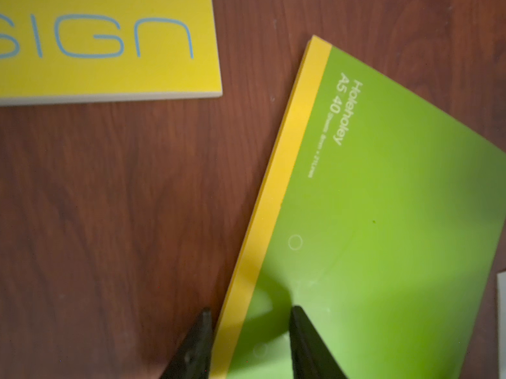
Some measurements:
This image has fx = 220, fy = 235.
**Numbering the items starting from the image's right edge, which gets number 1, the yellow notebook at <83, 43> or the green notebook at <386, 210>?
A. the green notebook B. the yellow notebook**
A

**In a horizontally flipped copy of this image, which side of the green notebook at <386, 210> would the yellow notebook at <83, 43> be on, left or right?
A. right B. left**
A

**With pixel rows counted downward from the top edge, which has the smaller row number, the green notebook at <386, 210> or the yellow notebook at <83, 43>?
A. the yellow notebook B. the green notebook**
A

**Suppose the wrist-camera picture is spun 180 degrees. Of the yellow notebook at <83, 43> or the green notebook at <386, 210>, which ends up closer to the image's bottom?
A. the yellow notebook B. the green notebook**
A

